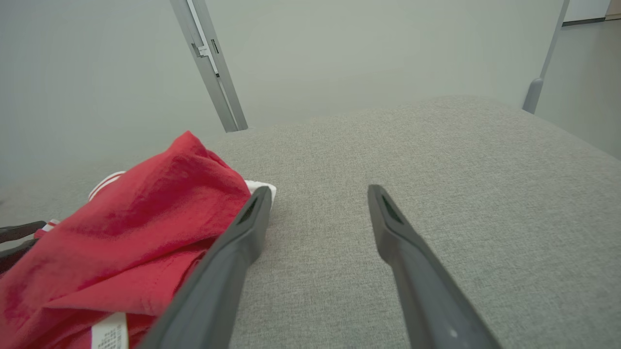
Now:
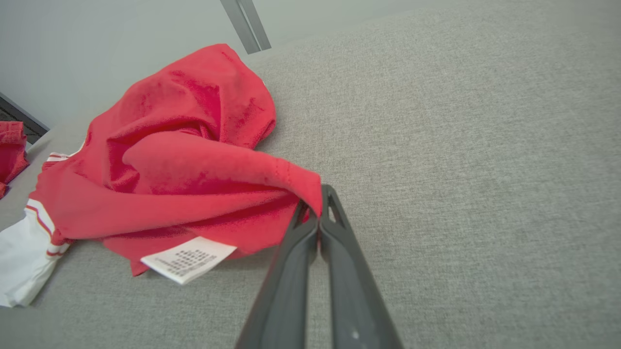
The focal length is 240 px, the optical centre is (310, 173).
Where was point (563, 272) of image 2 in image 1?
[513, 308]
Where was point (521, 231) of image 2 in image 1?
[478, 279]
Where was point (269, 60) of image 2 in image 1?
[256, 139]
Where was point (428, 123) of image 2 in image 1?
[396, 197]
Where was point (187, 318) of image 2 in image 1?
out of view
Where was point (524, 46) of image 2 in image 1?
[455, 141]
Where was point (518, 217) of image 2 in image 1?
[473, 268]
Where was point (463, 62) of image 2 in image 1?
[414, 151]
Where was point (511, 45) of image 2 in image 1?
[446, 140]
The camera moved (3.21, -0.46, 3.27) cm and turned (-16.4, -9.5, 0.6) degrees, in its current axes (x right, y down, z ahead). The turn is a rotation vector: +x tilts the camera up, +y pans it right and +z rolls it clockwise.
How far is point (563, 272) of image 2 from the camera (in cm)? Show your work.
In image 1: (513, 308)
Lens distortion: too large to triangulate
Depth by eye ≈ 11.0 cm
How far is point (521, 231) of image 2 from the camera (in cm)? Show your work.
In image 1: (478, 279)
Lens distortion: small
Without the rotation = (478, 279) rotated by (16.4, 9.5, -0.6) degrees = (528, 211)
Parallax in y = 211 − 231 = -20 px
Pixels from centre = 211 − 173 = 38 px
Depth = (focal length × move down − pixels from centre × move ahead) ÷ parallax = (240 × (-0.46) − 38 × 3.27) ÷ (-20) = (-110.4 − 124.26) ÷ (-20) = -234.66 ÷ (-20) = 11.7 cm
